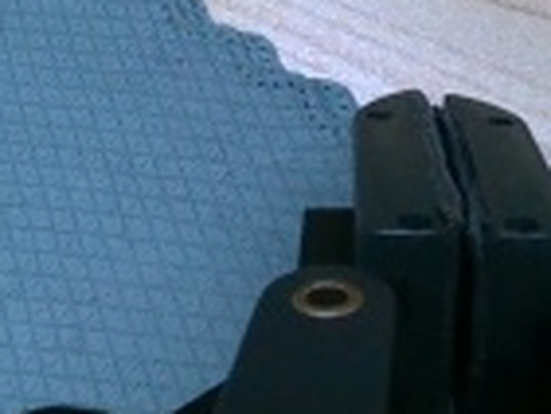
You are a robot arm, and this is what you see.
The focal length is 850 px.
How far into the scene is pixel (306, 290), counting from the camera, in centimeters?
The camera is 7.0 centimeters from pixel (306, 290).
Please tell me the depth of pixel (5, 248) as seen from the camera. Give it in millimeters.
About 119 millimeters.
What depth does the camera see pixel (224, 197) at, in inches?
4.1 inches, roughly.
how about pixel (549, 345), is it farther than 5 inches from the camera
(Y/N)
N
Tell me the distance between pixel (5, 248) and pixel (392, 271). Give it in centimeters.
approx 6.5 centimeters
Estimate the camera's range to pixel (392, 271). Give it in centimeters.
I'd estimate 7.3 centimeters.
